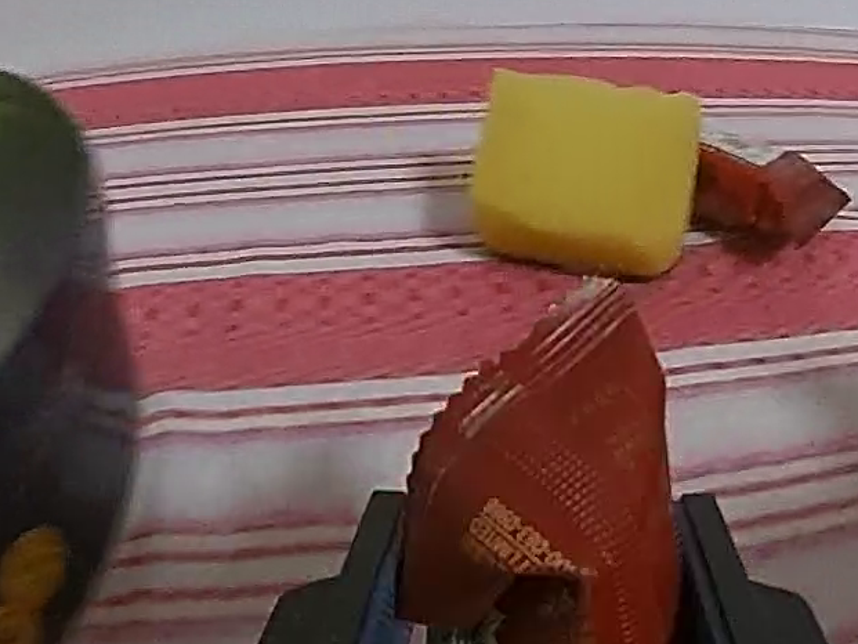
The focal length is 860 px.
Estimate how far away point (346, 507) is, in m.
0.182
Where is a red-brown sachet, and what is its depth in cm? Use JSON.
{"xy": [539, 578], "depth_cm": 9.1}
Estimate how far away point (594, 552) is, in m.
0.090
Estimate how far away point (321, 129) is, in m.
0.319
